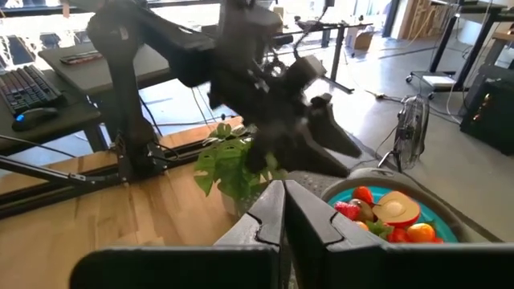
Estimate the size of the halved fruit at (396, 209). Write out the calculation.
Physical size ≈ 5.5 cm
Opposite edges: (380, 198), (414, 222)
Size in the image = √((414 - 380)² + (222 - 198)²) = 42 px
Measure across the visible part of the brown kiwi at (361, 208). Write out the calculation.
Physical size ≈ 3.1 cm
Opposite edges: (357, 199), (366, 220)
Size in the image = √((366 - 357)² + (220 - 199)²) = 23 px
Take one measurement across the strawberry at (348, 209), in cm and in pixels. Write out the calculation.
Physical size ≈ 3.1 cm
Opposite edges: (337, 202), (357, 215)
Size in the image = √((357 - 337)² + (215 - 202)²) = 24 px
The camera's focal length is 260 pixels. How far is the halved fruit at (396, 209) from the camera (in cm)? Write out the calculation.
Depth = focal length · physical size / size in the image = 260 · 5.5 / 42 = 34.0 cm
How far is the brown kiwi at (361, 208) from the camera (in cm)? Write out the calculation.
Depth = focal length · physical size / size in the image = 260 · 3.1 / 23 = 35.0 cm
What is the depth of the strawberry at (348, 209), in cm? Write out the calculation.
Depth = focal length · physical size / size in the image = 260 · 3.1 / 24 = 33.6 cm
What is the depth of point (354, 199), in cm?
38.9
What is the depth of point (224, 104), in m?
0.35
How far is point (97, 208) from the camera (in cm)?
63.4
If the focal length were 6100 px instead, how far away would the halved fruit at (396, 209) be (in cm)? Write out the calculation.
Depth = focal length · physical size / size in the image = 6100 · 5.5 / 42 = 798.8 cm
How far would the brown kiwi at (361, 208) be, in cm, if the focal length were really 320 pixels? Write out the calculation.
Depth = focal length · physical size / size in the image = 320 · 3.1 / 23 = 43.1 cm
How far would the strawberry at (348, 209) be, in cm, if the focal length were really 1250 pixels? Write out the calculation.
Depth = focal length · physical size / size in the image = 1250 · 3.1 / 24 = 161.5 cm
